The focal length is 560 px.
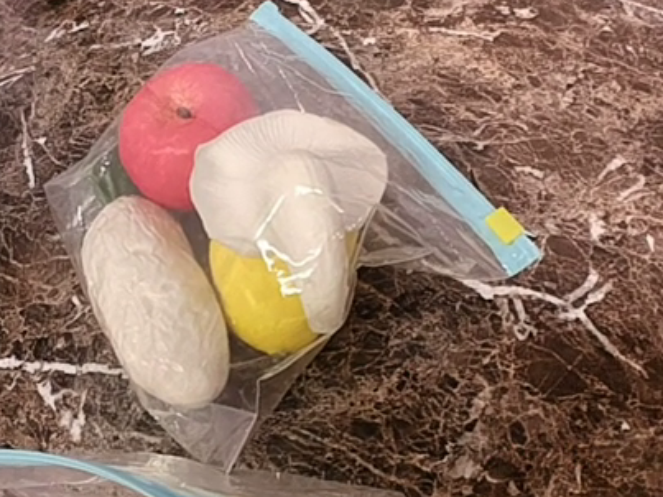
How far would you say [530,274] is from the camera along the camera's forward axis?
26.5 cm

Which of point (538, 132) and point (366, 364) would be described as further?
point (538, 132)

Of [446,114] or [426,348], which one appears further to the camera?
[446,114]

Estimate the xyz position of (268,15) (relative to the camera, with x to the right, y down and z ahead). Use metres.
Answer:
(-0.034, -0.139, 0.315)

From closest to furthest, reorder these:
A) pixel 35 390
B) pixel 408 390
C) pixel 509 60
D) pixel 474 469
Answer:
pixel 474 469 < pixel 408 390 < pixel 35 390 < pixel 509 60

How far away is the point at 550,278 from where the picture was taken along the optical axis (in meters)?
0.263

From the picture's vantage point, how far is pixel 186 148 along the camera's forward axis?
0.253 metres

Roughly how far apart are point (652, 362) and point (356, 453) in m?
0.147

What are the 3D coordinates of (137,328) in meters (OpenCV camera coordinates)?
(-0.078, 0.032, 0.216)

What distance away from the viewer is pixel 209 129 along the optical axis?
254 mm

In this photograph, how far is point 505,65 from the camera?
0.327 m

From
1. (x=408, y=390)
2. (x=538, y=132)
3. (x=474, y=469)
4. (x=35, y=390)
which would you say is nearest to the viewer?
(x=474, y=469)

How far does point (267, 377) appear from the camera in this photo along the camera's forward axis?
24.0cm

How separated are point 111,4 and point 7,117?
5.20 inches

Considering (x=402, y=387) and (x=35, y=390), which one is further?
(x=35, y=390)

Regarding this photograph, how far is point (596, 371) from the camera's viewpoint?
0.239 m

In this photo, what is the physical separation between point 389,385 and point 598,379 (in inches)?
3.89

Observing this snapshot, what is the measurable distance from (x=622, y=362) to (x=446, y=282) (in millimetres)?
95

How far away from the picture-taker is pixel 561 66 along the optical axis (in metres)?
0.321

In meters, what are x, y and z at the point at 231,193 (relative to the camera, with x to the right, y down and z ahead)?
(-0.038, -0.021, 0.214)

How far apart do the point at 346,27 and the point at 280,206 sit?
213 millimetres

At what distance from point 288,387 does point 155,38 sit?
283 millimetres

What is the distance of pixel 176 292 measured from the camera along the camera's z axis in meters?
0.223
